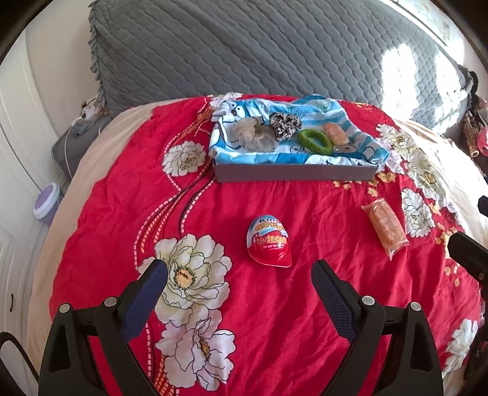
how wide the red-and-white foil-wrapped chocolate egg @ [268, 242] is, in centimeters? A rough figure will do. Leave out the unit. 5
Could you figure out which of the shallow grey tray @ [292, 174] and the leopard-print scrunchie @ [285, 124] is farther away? leopard-print scrunchie
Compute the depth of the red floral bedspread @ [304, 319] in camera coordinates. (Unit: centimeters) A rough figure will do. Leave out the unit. 18
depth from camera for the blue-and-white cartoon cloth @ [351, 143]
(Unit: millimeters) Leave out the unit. 329
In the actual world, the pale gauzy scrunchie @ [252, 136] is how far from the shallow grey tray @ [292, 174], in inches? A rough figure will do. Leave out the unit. 4
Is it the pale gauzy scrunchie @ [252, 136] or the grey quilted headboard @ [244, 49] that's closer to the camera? pale gauzy scrunchie
